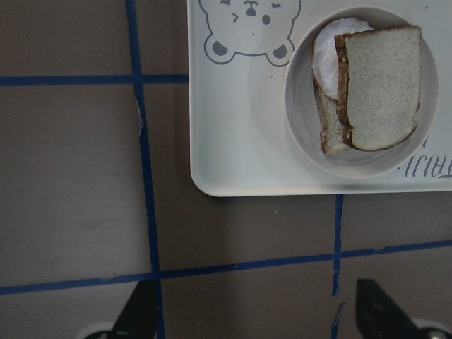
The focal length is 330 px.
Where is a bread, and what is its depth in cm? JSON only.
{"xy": [378, 60], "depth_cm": 36.4}
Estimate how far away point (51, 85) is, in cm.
37.3
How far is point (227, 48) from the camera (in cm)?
38.9
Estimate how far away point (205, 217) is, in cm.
43.4
